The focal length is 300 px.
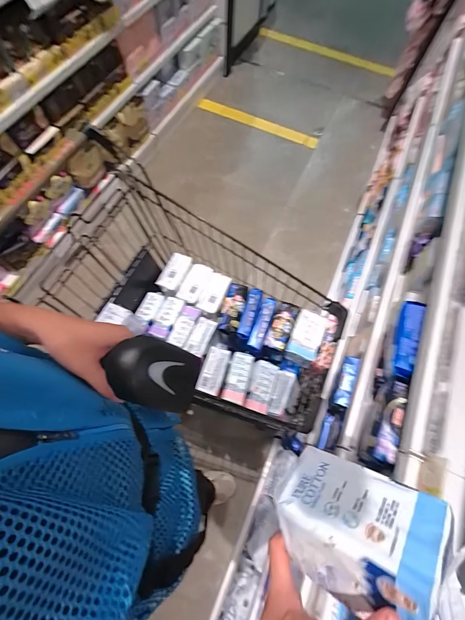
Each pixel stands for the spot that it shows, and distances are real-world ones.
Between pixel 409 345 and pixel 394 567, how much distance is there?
446 mm

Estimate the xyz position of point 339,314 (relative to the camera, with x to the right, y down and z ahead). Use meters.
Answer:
(0.266, 0.012, 0.737)

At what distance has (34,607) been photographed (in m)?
0.180

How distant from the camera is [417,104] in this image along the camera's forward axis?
5.491ft

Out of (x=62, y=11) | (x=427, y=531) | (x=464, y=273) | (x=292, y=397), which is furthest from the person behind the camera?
(x=62, y=11)

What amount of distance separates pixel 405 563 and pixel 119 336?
300 millimetres

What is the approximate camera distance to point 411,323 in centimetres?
58.9

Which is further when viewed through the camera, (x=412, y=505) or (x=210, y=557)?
(x=210, y=557)

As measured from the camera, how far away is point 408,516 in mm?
221

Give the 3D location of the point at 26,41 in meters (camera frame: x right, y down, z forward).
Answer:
(-0.745, -0.972, 1.070)

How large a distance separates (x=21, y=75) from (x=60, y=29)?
30.5 centimetres

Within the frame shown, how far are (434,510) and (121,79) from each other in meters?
2.103

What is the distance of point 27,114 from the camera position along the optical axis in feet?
3.895

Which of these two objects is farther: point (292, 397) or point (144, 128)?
point (144, 128)

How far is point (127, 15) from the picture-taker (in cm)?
143.8

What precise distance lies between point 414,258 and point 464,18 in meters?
1.583

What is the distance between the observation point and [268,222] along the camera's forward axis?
5.936 feet

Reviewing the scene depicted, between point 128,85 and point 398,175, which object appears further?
point 128,85

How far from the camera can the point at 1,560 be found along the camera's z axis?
167 mm

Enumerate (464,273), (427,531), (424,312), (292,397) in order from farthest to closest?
1. (292,397)
2. (424,312)
3. (464,273)
4. (427,531)

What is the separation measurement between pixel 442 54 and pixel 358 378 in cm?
193.8

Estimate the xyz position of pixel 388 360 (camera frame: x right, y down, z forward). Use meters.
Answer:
(0.308, 0.099, 0.584)

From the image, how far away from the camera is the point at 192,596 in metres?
1.120
